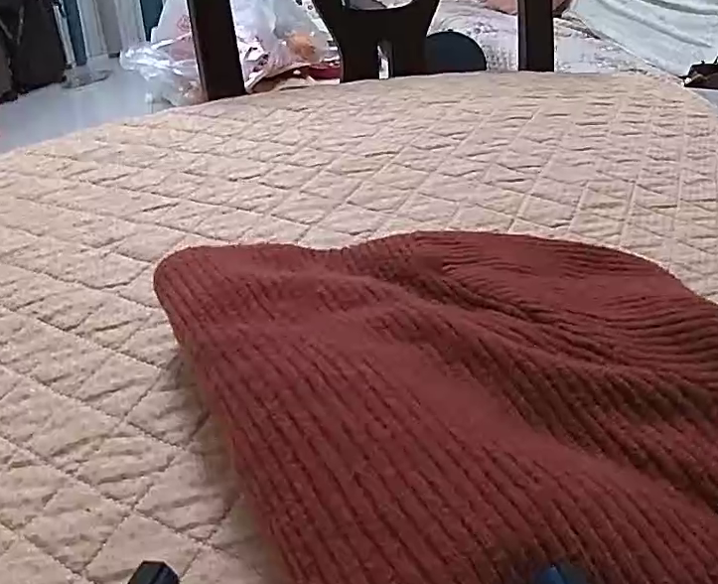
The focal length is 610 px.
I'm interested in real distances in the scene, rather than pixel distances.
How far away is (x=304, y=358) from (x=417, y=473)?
5.0cm

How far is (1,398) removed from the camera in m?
0.226

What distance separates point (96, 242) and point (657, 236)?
31.3 centimetres

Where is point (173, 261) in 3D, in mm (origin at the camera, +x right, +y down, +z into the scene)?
(-72, -13, 231)

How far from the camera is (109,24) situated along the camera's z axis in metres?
3.457

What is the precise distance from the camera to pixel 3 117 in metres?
2.886

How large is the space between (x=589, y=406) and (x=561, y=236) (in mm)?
172

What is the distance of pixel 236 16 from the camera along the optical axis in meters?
1.310

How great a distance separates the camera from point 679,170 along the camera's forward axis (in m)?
0.393

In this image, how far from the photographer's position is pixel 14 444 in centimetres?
20.6

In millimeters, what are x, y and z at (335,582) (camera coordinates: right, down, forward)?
(-5, 59, 115)

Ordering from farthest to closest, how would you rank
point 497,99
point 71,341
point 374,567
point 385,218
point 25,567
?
point 497,99 > point 385,218 > point 71,341 > point 25,567 > point 374,567

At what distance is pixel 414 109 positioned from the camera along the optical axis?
462 millimetres

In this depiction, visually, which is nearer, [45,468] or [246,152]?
[45,468]

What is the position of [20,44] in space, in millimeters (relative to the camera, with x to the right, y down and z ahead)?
(-1961, -1566, 3027)

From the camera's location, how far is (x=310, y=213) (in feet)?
1.087

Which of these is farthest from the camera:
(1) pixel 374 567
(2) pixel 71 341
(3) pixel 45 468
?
(2) pixel 71 341

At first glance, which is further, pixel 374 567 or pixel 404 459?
pixel 404 459

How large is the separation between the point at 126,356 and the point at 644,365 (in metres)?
0.201

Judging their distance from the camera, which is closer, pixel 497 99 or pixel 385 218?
pixel 385 218

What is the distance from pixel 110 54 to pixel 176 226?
12.785 ft

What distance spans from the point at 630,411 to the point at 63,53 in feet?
12.996

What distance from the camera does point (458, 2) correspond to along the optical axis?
2.655 m
